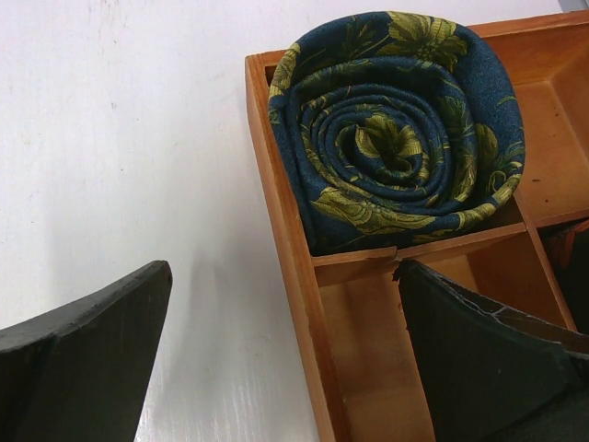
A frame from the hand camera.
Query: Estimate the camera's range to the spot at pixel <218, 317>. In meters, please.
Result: Roughly 0.172 meters.
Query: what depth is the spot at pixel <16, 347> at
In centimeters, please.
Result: Somewhere near 6.8 centimeters.
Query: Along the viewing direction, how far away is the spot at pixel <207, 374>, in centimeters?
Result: Its depth is about 16.5 centimeters.
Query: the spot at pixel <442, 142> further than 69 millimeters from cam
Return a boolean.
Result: true
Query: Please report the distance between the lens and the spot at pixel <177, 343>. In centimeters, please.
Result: Close to 16.8 centimeters.
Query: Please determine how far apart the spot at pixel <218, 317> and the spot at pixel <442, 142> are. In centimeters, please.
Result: It comes to 11.8 centimeters.
